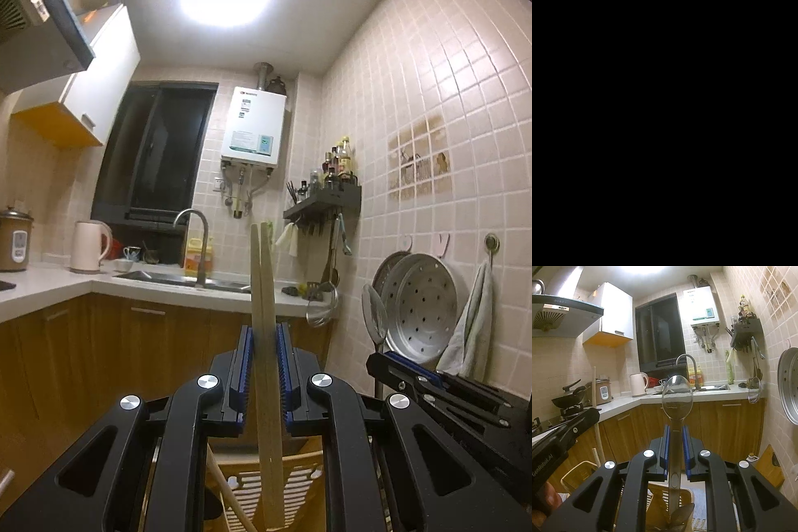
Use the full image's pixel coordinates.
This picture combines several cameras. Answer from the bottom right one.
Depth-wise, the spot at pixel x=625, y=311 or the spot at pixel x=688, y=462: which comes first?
the spot at pixel x=688, y=462
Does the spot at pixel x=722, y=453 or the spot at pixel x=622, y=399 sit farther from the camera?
the spot at pixel x=622, y=399
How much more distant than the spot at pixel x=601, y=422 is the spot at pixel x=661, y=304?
about 0.72 m
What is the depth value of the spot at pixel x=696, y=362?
about 1.44 m
